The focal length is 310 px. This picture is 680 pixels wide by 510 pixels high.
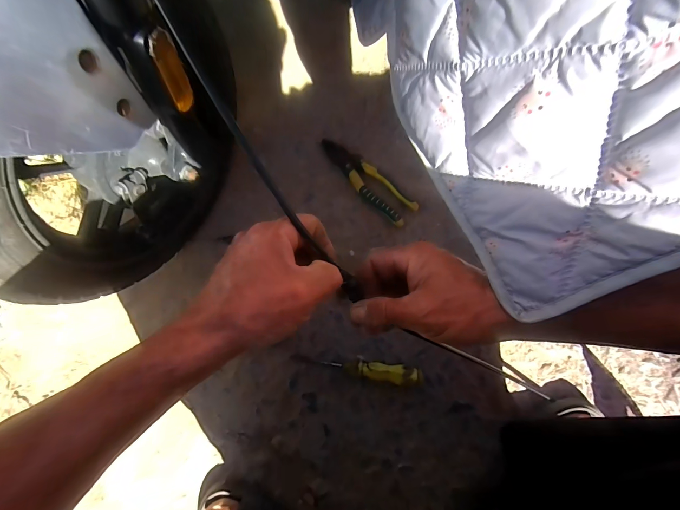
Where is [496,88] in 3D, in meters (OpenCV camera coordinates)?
(0.083, -0.088, 0.167)

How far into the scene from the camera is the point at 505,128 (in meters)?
0.17

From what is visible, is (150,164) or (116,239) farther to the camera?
(116,239)

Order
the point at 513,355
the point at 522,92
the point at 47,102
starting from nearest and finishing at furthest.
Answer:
1. the point at 522,92
2. the point at 47,102
3. the point at 513,355

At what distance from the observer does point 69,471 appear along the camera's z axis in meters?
0.17

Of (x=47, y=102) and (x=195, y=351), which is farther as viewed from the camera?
(x=47, y=102)

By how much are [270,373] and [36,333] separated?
396mm

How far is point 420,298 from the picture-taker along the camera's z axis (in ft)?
0.77

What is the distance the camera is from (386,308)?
24.3 cm

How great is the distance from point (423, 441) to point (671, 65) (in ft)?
1.68

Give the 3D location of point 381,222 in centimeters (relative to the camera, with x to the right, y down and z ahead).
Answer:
(7.0, -5.5, 52.6)

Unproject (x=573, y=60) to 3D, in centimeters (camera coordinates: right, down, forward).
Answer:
(10.2, -8.4, 13.7)

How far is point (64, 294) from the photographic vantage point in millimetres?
341

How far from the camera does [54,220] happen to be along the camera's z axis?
54.4 cm

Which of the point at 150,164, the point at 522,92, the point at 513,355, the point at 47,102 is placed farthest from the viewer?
the point at 513,355

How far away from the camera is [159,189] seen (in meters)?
0.41

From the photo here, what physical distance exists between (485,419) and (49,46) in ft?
2.07

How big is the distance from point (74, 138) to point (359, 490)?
0.57 meters

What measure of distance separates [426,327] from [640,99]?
6.54 inches

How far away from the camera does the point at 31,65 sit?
19.0cm

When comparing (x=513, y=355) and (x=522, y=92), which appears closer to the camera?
(x=522, y=92)

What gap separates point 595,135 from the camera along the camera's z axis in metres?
0.15

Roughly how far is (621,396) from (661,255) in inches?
18.24
